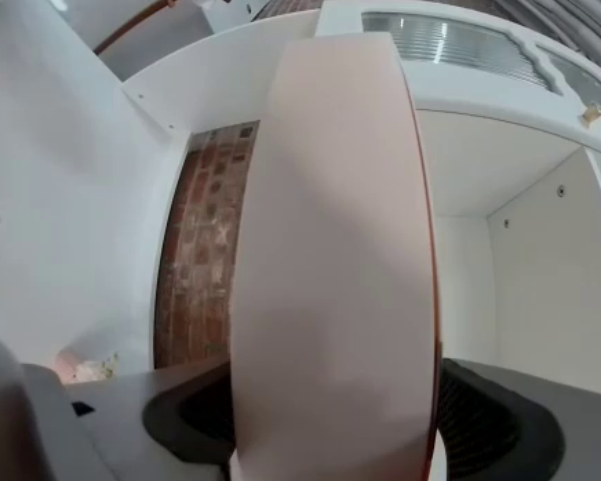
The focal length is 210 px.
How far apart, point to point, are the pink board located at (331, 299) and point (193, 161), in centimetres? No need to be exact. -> It comes to 75 centimetres.
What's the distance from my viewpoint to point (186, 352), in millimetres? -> Somewhere near 489 millimetres.
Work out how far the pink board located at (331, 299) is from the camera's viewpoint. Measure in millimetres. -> That's 71 millimetres.
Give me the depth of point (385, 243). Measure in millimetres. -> It's about 72 millimetres away.
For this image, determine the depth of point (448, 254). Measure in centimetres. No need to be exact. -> Roughly 32 centimetres.
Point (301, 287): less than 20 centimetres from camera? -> yes
